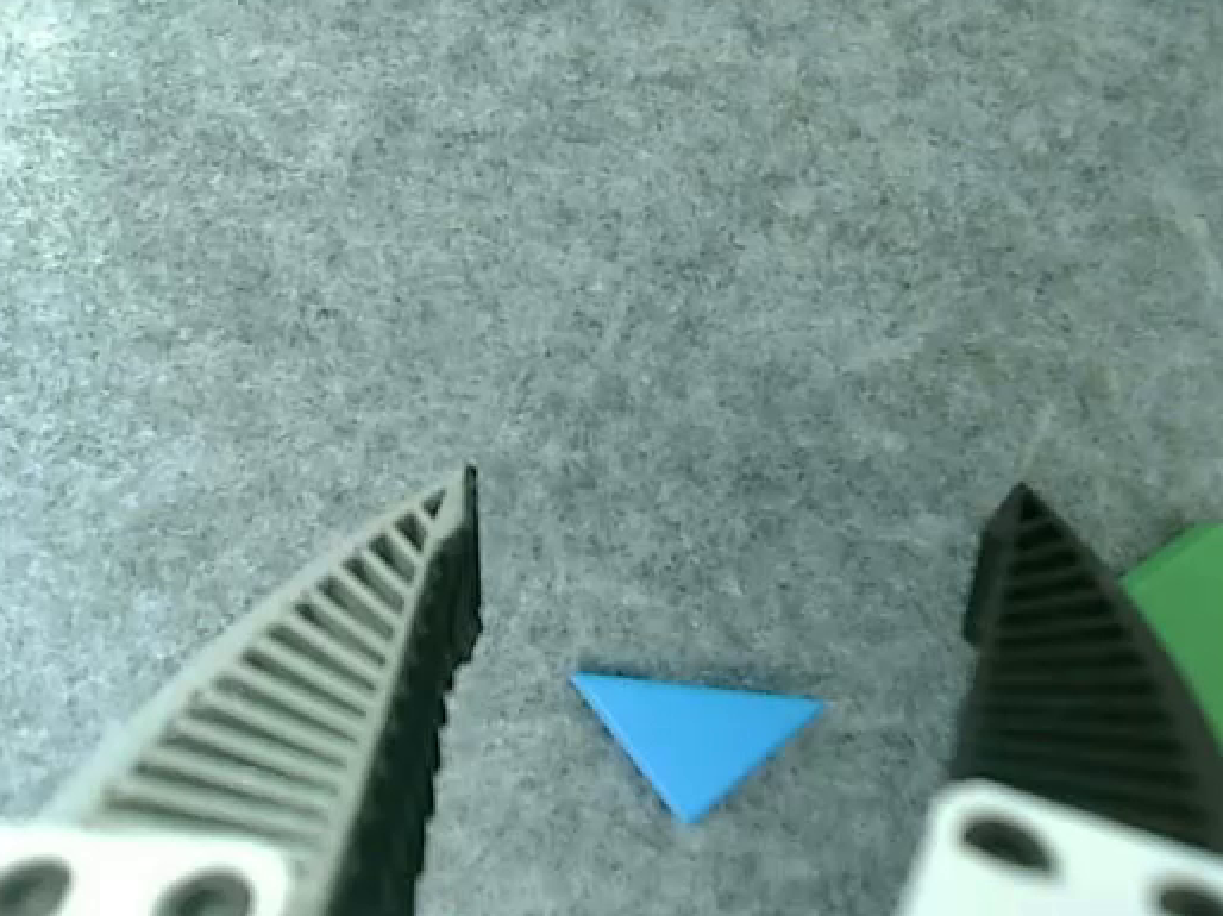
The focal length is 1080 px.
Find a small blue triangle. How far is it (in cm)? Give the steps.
Location: (691, 736)
Edge pixels: (683, 822), (698, 687)
Size in the image = √((698 − 683)² + (822 − 687)²) = 136 px
Physical size ≈ 2.1 cm
Depth = focal length × physical size / size in the image = 1080 × 2.1 / 136 = 16.7 cm
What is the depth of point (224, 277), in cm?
18.7
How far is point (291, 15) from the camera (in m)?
0.188
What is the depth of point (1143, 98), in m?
0.194
